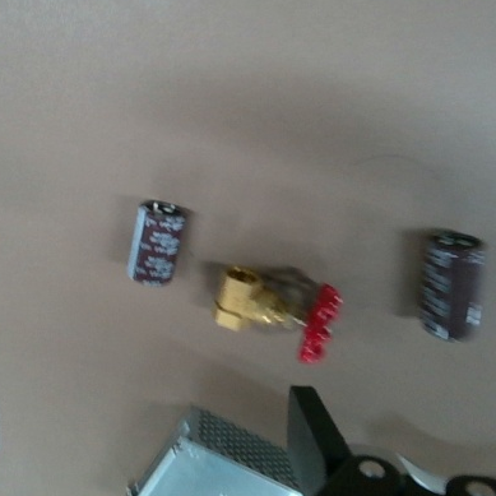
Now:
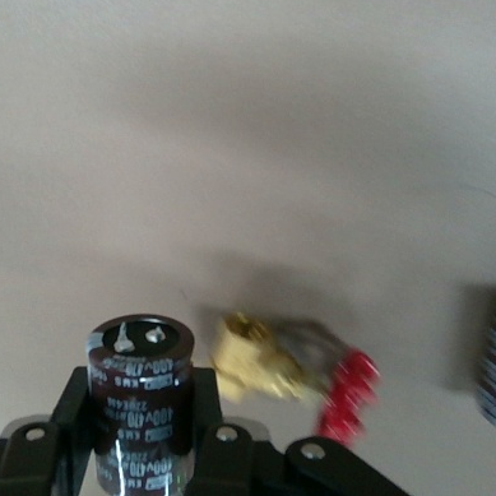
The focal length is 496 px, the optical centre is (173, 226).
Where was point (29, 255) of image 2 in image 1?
[72, 233]
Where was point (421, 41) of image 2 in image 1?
[348, 54]
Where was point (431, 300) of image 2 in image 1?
[378, 244]
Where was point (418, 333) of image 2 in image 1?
[372, 271]
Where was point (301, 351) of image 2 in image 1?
[285, 292]
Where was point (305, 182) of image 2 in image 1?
[276, 161]
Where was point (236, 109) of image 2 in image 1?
[221, 110]
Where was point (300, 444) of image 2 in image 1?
on the gripper
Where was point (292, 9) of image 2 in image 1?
[256, 37]
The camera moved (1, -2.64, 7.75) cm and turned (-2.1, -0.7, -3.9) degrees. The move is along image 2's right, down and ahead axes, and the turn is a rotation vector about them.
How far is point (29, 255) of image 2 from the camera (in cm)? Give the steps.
Match in image 1: (72, 233)
Lens distortion: small
With the camera's turn undone = (72, 233) rotated by (2.1, 0.7, 3.9) degrees = (79, 208)
Parallax in x = 79 - 29 = 50 px
Pixels from centre = 79 - 173 = -94 px
Depth = (focal length * move right - pixels from centre * move ahead) / parallax = (496 * 1 - (-94) * 7.75) / 50 = (496 - (-728.5)) / 50 = 1224.5 / 50 = 24.5 cm
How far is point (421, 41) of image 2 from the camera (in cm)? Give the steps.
Match in image 1: (348, 54)
Lens distortion: small
With the camera's turn undone = (348, 54) rotated by (2.1, 0.7, 3.9) degrees = (369, 45)
Parallax in x = 369 - 421 = -52 px
Pixels from centre = 369 - 173 = 196 px
Depth = (focal length * move right - pixels from centre * move ahead) / parallax = (496 * 1 - 196 * 7.75) / (-52) = (496 - 1519) / (-52) = -1023 / (-52) = 19.7 cm
